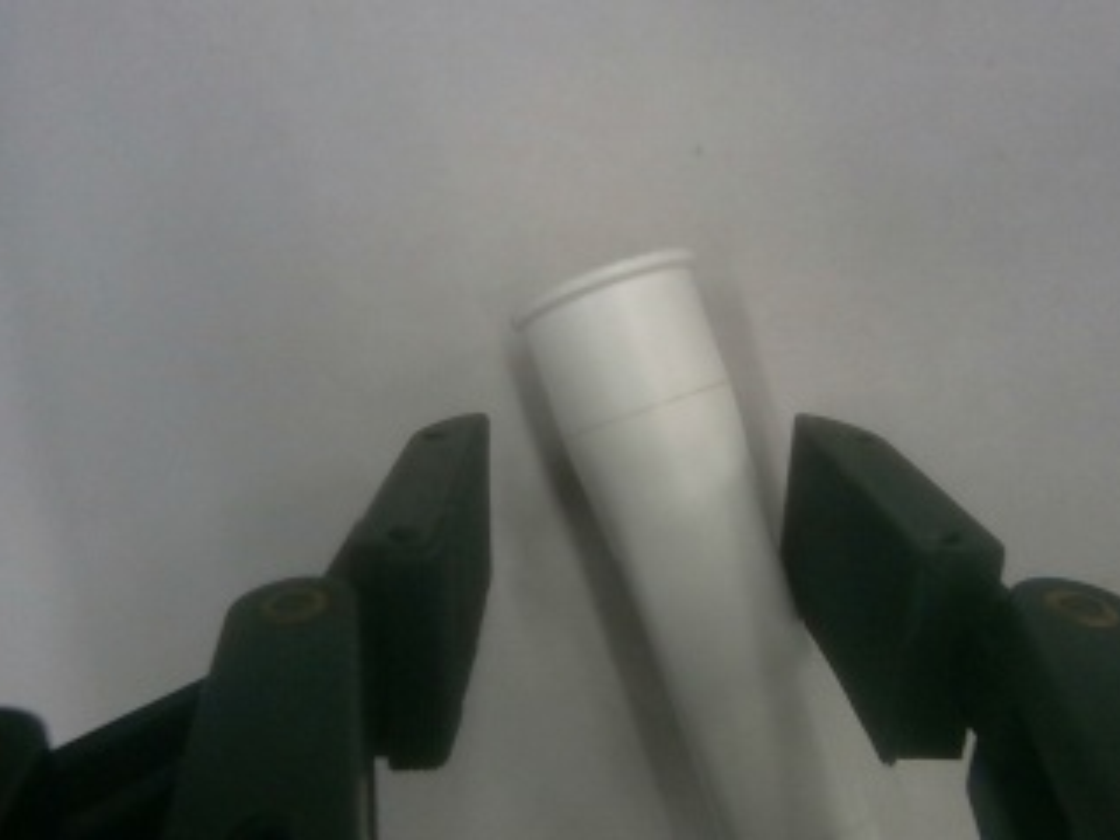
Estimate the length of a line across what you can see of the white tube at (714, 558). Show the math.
Physical size: about 1.9 cm
Edges: (633, 585), (772, 539)
Apparent size = sqrt((772 - 633)^2 + (585 - 539)^2) = 146 px
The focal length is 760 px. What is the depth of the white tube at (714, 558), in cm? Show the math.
Depth = focal length * physical size / apparent size = 760 * 1.9 / 146 = 9.9 cm
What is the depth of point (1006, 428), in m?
0.117
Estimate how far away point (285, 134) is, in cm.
12.1
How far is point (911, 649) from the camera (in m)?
0.069
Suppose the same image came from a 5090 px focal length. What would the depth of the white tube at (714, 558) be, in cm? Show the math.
Depth = focal length * physical size / apparent size = 5090 * 1.9 / 146 = 66.2 cm
